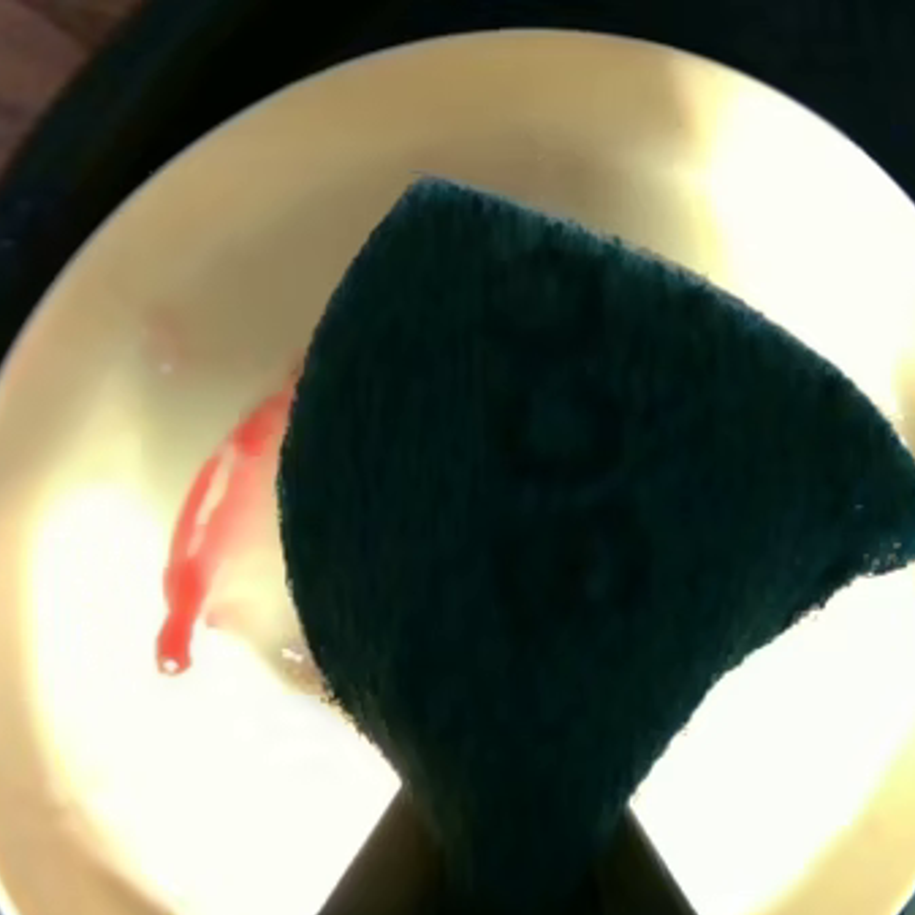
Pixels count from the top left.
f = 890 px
Prompt: In the end effector's frame, what is the left/right and up/down move toward the sponge at (593,476)? Give it in m.
Response: right by 0.008, up by 0.043

Prompt: What lateral offset separates the yellow plate at (169,799) from the gripper's fingertips? Give it in m.
Response: left by 0.056

Prompt: Depth estimate for the sponge at (593,476), please. Give it in m. Digits only.
Response: 0.069

